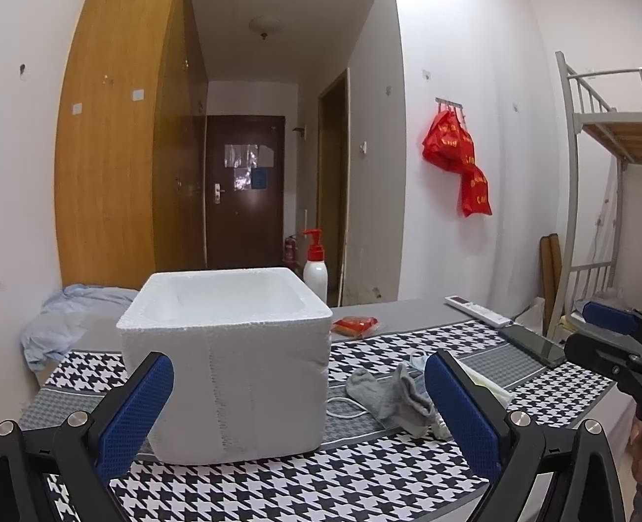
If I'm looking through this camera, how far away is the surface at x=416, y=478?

Around 0.237 m

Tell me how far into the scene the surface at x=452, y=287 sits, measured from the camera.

Around 1.732 m

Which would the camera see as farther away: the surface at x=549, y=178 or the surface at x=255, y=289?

The surface at x=549, y=178

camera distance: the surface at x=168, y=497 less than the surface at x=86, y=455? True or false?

False

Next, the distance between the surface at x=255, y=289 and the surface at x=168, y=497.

Around 0.270 m

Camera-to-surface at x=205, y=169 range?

Around 3.583 m

